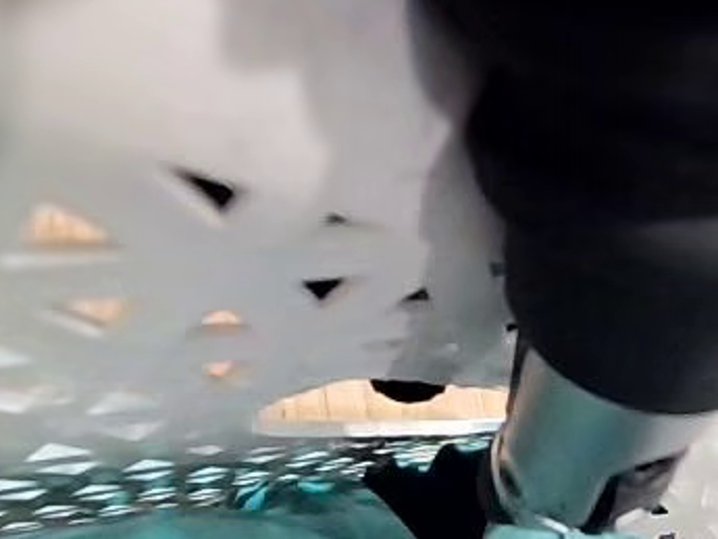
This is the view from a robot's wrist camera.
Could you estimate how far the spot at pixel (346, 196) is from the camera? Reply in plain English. Somewhere near 68 mm.
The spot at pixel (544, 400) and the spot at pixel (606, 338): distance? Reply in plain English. Best guess: 18 mm.
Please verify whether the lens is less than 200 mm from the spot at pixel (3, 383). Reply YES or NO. YES.
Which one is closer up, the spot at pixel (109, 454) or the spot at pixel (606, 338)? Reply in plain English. The spot at pixel (606, 338) is the nearer one.
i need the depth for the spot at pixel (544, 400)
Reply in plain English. The depth is 84 mm.
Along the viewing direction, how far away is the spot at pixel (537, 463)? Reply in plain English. 93 mm, roughly.
